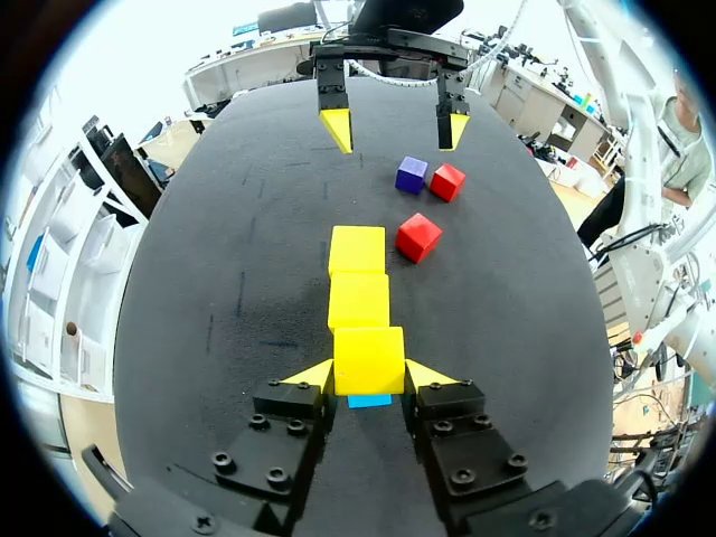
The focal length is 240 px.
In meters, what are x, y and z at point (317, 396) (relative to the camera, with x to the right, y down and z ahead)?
(-0.018, 0.044, 0.074)

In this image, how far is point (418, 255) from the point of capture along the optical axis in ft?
0.708

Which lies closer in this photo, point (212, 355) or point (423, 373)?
point (423, 373)

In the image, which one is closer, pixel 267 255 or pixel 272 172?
pixel 267 255

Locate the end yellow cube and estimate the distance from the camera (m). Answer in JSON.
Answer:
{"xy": [369, 359], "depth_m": 0.100}

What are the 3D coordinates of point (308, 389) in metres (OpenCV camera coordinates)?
(-0.022, 0.043, 0.078)

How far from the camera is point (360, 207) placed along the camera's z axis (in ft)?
0.846

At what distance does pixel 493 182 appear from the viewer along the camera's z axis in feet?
0.961

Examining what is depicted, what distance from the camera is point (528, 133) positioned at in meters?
1.330

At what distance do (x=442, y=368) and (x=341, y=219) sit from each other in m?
0.180

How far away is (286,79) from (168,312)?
315.7 centimetres

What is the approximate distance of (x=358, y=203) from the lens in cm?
26.1

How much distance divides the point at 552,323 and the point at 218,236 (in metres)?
0.401

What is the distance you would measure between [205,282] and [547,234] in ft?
1.435

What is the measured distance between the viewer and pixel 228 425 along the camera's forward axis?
0.154 meters

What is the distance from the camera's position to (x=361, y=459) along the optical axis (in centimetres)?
15.1

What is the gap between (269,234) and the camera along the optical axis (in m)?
0.239
